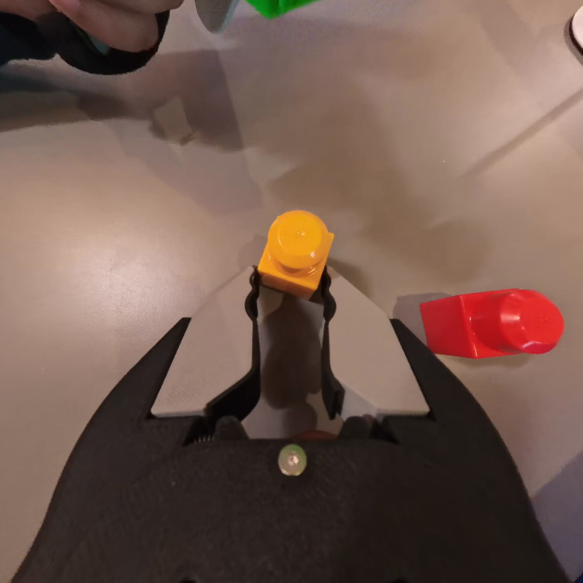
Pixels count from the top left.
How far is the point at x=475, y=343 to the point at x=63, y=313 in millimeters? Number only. 231
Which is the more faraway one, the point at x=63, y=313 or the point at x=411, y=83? point at x=411, y=83
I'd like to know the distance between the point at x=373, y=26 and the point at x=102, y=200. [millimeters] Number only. 245
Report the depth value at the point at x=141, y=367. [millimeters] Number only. 73
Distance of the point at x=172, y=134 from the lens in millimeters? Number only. 173
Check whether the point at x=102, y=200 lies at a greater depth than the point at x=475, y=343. Yes.
